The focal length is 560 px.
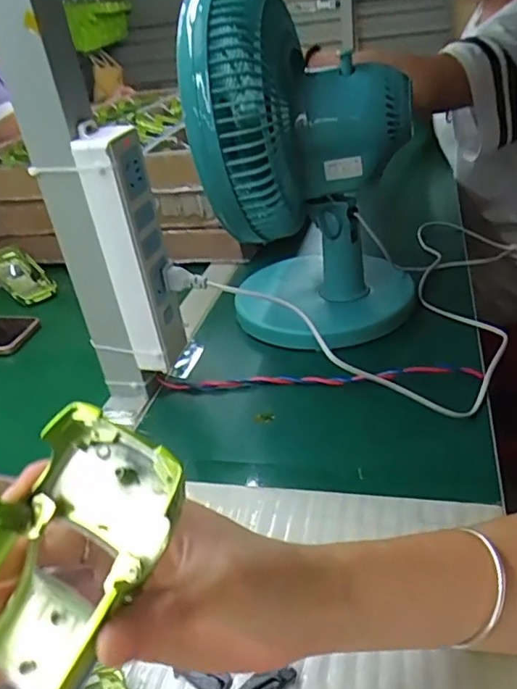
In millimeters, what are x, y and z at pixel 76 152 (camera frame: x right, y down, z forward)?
(-129, -136, 409)

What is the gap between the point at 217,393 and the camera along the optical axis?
53.3 centimetres

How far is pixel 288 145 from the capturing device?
514 millimetres

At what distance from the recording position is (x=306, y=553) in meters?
0.233

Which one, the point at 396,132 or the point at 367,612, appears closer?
the point at 367,612

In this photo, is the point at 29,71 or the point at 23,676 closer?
the point at 23,676

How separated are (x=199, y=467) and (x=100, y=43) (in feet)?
6.488

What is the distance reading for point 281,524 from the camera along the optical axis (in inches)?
15.14

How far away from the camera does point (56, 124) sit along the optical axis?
40.8cm

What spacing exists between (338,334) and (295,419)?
0.387ft

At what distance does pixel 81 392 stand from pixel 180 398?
391mm

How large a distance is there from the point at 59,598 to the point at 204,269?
25.50 inches

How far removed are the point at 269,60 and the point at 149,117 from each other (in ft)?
2.069

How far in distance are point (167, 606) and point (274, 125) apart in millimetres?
425

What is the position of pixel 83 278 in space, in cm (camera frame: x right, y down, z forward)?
(-14.6, -5.5, 47.8)

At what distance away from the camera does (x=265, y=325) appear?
588 millimetres

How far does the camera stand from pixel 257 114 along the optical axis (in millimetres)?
473

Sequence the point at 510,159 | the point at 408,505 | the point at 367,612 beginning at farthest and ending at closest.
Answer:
1. the point at 510,159
2. the point at 408,505
3. the point at 367,612

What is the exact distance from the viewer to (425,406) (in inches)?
17.51

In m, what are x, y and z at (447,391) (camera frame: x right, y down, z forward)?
(0.157, 0.039, 0.463)

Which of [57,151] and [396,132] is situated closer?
[57,151]

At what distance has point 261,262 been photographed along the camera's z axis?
0.781 metres

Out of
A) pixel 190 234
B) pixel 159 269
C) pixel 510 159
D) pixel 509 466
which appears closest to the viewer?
pixel 159 269
